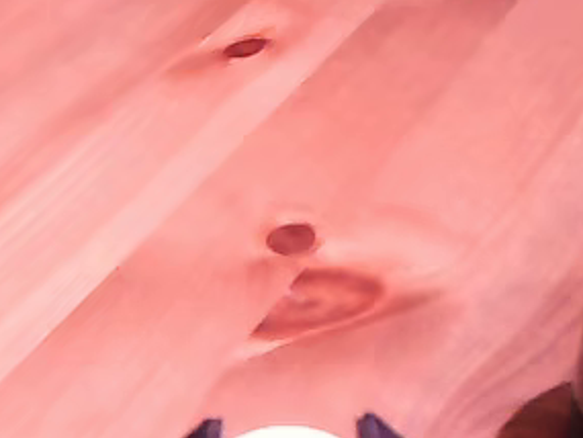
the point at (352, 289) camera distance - 255 millimetres
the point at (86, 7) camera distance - 370 millimetres
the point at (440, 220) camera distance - 276 millimetres
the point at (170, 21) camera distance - 362 millimetres
